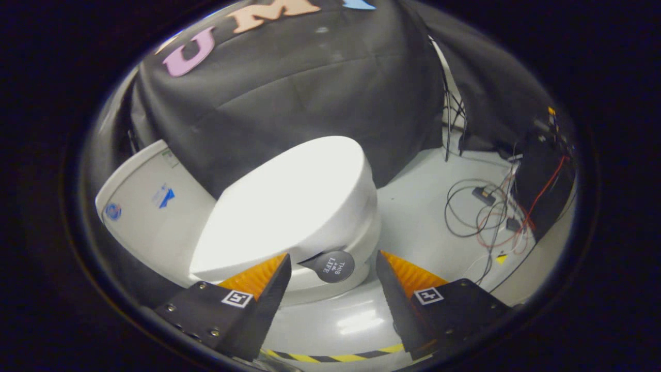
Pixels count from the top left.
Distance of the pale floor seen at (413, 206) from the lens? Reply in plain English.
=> The pale floor seen at (413, 206) sits 620mm from the camera.
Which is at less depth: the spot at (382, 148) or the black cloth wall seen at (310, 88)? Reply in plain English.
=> Looking at the spot at (382, 148) and the black cloth wall seen at (310, 88), what sits nearer the lens is the black cloth wall seen at (310, 88).
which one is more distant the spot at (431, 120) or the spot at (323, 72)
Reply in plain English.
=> Between the spot at (323, 72) and the spot at (431, 120), the one that lies farther from the camera is the spot at (431, 120).
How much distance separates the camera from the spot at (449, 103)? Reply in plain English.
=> From where the picture was taken, the spot at (449, 103) is about 673mm away.
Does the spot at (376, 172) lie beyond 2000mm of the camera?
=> no
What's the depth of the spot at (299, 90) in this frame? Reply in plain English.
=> Looking through the camera, the spot at (299, 90) is about 501mm away.
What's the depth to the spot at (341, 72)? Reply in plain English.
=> The spot at (341, 72) lies at roughly 479mm from the camera.
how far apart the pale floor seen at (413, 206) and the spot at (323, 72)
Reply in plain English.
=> The segment joining the pale floor seen at (413, 206) and the spot at (323, 72) has a length of 686mm.
